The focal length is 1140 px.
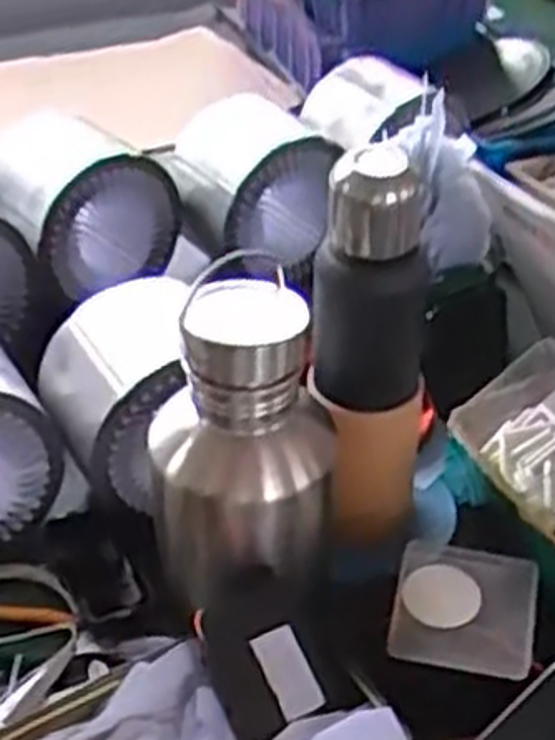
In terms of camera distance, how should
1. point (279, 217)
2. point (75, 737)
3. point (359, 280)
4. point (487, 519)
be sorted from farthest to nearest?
point (279, 217) > point (487, 519) > point (359, 280) > point (75, 737)

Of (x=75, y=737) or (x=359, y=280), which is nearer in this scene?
(x=75, y=737)

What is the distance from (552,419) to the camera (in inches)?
33.34

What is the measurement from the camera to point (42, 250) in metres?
0.990

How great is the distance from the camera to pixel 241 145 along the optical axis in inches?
45.45

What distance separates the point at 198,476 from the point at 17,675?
0.182 m

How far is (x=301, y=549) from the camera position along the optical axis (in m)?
0.728

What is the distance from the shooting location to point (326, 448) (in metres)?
0.722

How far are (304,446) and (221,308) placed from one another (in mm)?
98

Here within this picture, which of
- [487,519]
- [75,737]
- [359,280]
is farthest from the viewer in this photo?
[487,519]

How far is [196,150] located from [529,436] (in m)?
0.475

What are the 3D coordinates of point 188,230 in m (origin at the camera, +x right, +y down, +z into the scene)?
(-0.080, -0.125, 1.077)

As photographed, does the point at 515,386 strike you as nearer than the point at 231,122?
Yes

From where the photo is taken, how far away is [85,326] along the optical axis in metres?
0.858

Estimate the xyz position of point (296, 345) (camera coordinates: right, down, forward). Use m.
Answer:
(0.011, -0.014, 0.679)

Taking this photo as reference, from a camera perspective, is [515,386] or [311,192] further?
[311,192]

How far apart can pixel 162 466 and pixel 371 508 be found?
0.189m

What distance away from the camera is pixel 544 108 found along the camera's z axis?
1259mm

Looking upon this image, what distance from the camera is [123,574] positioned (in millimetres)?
809

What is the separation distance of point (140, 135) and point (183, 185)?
18.65 inches

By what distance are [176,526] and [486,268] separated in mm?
374

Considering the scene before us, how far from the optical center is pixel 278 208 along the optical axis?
105.6 cm

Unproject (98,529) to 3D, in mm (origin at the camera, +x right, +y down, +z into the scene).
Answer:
(-131, 117, 840)
